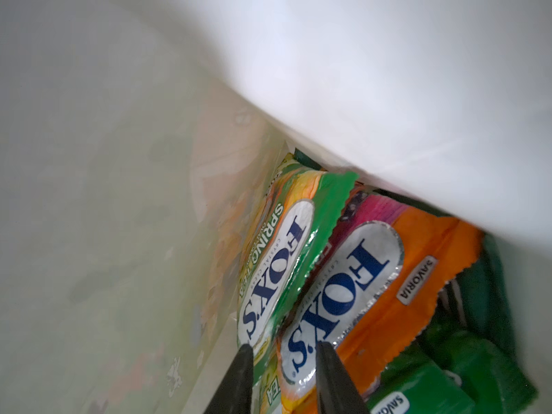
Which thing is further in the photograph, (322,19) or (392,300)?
(392,300)

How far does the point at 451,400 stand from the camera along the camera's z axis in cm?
9.1

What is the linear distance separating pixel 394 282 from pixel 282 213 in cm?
7.6

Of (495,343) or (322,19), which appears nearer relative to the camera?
(322,19)

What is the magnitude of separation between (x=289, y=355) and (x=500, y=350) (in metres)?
0.10

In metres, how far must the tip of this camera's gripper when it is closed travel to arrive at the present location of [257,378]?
0.07

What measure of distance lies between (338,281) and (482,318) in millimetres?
63

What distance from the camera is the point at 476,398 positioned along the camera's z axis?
0.09m

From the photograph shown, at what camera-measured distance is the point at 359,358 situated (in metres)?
0.11

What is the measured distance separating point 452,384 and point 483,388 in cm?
1.1

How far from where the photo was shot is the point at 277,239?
0.15 metres

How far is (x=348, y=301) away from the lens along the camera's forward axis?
0.374 feet

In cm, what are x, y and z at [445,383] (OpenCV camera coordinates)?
(7.4, 7.1, 9.3)

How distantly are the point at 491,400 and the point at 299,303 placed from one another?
91mm

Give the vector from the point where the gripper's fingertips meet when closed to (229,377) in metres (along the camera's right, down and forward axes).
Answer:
(-0.019, -0.005, -0.021)

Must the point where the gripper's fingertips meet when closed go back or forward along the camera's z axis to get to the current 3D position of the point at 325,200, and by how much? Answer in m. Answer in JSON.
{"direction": "forward", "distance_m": 0.033}

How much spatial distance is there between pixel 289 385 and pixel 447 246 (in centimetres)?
10.7

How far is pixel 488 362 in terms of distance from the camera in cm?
8.9

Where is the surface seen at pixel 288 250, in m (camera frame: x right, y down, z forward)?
(0.007, 0.024, 0.135)

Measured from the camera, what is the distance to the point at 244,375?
74 mm

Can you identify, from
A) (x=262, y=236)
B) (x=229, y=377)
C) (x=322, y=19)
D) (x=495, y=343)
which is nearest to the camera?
(x=322, y=19)

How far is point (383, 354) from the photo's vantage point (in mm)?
101

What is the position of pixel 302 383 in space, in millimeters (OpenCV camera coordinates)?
(14, 88, 119)

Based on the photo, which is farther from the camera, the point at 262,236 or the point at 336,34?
the point at 262,236

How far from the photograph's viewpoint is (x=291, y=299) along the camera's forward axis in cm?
12.7

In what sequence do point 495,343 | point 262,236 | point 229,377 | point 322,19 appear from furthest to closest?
1. point 262,236
2. point 495,343
3. point 229,377
4. point 322,19

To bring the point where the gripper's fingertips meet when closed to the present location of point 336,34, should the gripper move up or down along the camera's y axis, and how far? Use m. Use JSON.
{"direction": "up", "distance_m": 0.086}
